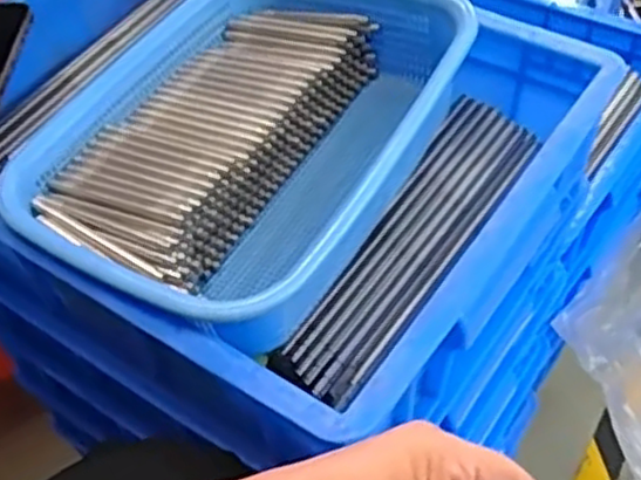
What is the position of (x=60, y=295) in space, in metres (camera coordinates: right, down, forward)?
(-0.164, 0.035, 0.509)

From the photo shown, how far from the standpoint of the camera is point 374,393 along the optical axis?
1.245 ft

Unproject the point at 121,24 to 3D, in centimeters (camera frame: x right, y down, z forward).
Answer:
(-16.5, -17.6, 68.0)

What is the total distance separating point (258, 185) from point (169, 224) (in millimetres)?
80

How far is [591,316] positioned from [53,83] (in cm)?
58.4

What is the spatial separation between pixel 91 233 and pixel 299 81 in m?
0.18

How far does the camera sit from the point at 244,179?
0.51 meters

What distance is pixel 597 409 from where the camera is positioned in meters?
0.90

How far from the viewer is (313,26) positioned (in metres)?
0.58

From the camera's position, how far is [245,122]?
1.761ft

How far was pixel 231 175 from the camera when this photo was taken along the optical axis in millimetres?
502

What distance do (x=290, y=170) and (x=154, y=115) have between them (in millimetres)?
96

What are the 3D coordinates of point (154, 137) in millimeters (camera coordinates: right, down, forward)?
(-107, -64, 523)

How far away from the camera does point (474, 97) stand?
562 mm

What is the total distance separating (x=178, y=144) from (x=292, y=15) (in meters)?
0.15

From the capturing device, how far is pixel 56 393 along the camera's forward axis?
0.73 meters

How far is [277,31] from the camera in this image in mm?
593
